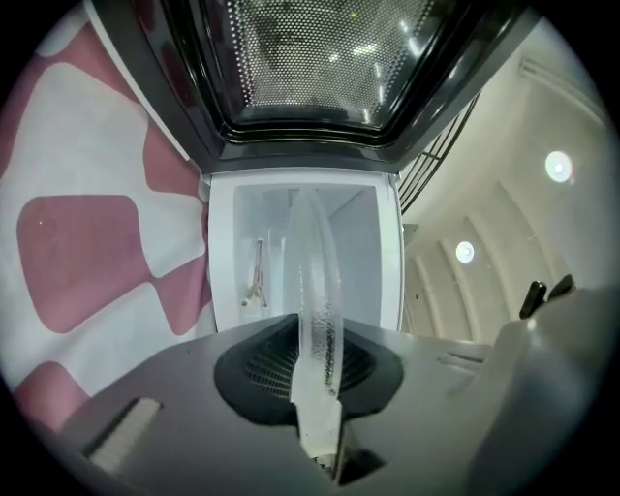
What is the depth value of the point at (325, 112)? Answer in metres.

About 0.102 metres from the camera.

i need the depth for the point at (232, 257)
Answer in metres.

It's about 0.154 metres away.

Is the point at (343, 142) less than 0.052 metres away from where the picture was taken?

No

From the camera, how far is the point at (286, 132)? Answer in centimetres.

Somewhere near 10.9 centimetres.

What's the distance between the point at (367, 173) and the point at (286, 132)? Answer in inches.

Straight line: 4.2 inches.

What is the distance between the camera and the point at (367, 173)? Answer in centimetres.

About 16.2 centimetres from the camera.

